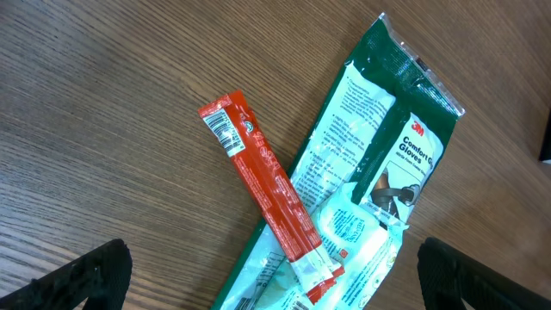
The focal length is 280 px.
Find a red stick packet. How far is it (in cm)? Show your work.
Location: (267, 186)
Edges: (217, 99), (329, 289)
Size in pixels = sqrt((329 - 217)^2 + (289 - 99)^2) = 221 px
Physical size ≈ 15.3 cm
Distance from the camera = focal length * physical size / size in pixels = 280 * 15.3 / 221 = 19.4 cm
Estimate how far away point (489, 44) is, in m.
0.288
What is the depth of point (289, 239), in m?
0.191
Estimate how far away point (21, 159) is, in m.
0.158
